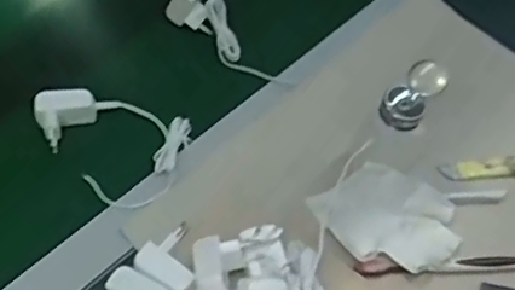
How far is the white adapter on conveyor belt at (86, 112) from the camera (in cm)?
68.8
